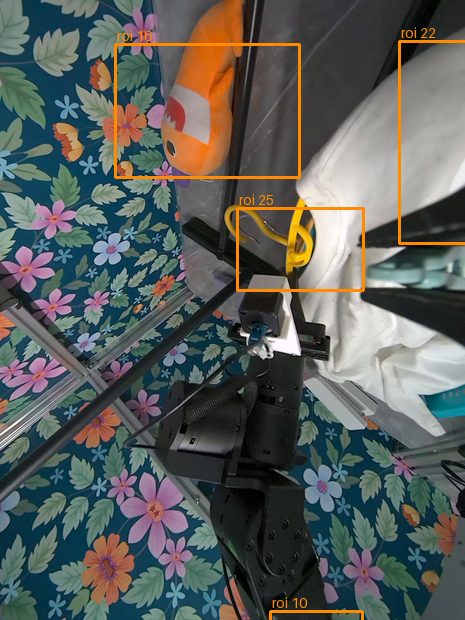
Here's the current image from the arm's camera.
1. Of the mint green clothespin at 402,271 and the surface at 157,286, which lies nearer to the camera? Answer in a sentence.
Comparing the mint green clothespin at 402,271 and the surface at 157,286, the smaller distance from the camera belongs to the mint green clothespin at 402,271.
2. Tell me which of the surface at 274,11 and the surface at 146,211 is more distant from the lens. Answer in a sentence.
Of the surface at 274,11 and the surface at 146,211, the one farther from the camera is the surface at 146,211.
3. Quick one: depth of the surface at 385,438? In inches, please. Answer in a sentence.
The z-distance from the camera to the surface at 385,438 is 30.4 in.
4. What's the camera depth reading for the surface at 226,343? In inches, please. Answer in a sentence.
The surface at 226,343 appears at a camera distance of 36.2 in.
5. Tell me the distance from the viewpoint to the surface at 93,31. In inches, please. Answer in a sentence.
Measured from the camera, the surface at 93,31 is 12.1 in away.
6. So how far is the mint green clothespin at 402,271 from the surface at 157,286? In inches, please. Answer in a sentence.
In the real scene, the mint green clothespin at 402,271 and the surface at 157,286 are separated by 31.7 in, point to point.
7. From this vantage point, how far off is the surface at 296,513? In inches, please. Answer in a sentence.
The surface at 296,513 lies at roughly 9.6 in from the camera.
